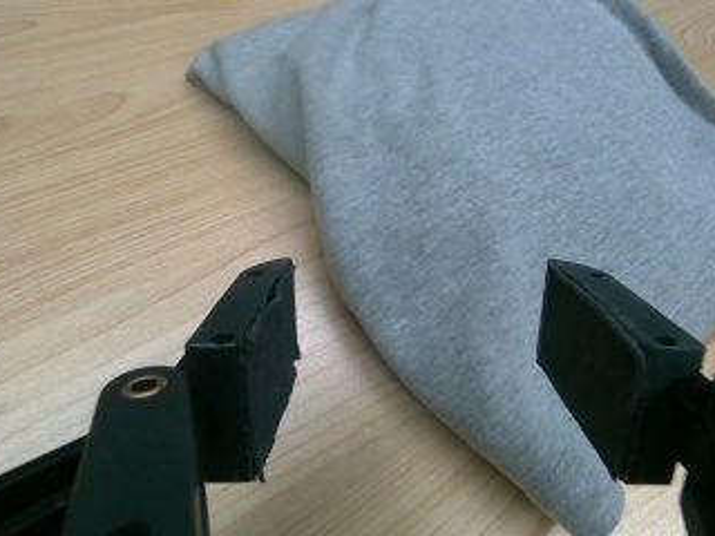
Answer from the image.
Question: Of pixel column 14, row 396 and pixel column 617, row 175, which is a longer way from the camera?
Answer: Pixel column 617, row 175.

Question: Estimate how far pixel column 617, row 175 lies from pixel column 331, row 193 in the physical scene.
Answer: 10.7 cm.

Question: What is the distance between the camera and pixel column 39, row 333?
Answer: 14.7 cm.

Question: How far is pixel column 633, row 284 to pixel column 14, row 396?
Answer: 19.3 cm.

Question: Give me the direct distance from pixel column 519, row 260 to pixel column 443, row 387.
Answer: 4.8 cm.

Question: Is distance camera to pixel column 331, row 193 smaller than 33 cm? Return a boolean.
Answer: True

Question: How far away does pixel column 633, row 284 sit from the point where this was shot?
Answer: 16.1 cm.

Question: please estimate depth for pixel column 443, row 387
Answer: 13.9 cm.

